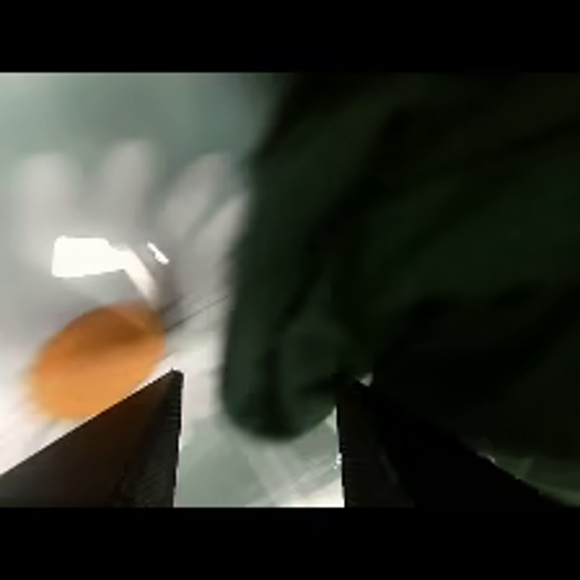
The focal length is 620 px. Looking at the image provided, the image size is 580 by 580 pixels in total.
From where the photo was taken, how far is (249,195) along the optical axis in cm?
16.8

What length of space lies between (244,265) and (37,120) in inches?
2.96

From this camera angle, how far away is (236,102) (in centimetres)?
14.9

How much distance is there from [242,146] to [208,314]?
2.05 inches

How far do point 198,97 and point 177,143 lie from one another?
1.2 cm

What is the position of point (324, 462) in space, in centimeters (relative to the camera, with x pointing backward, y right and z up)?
(-29.8, 2.6, -7.8)

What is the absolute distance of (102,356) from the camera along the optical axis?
165mm

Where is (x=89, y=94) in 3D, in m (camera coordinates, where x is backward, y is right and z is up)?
(-0.126, -0.037, 0.042)

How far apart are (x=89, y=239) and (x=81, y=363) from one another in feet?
0.121

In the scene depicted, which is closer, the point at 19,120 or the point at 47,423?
the point at 19,120

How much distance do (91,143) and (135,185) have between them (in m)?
0.015

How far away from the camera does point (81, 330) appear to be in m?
0.156

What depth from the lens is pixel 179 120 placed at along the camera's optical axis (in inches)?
5.59

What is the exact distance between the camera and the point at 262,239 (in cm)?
18.0

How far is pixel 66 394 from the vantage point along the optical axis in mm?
165

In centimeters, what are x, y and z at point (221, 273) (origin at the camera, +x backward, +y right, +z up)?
(-17.8, -1.4, 0.8)

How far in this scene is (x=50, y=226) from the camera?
0.135m

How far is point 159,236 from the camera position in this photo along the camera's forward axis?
156 millimetres
